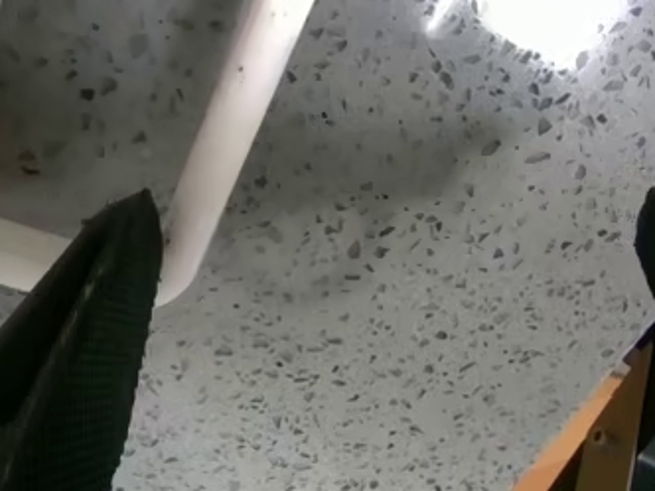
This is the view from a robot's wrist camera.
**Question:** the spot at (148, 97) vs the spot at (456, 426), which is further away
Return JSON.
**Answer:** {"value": "spot at (456, 426)"}

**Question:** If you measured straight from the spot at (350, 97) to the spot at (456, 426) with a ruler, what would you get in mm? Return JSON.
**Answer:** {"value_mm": 111}

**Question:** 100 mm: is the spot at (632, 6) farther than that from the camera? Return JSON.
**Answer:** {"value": true}

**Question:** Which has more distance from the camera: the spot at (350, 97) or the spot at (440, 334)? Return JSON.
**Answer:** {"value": "spot at (440, 334)"}

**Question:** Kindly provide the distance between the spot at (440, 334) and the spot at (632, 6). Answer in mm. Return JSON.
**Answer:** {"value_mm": 98}

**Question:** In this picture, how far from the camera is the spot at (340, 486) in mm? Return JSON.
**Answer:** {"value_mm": 207}

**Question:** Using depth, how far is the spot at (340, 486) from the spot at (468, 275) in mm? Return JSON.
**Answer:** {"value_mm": 85}

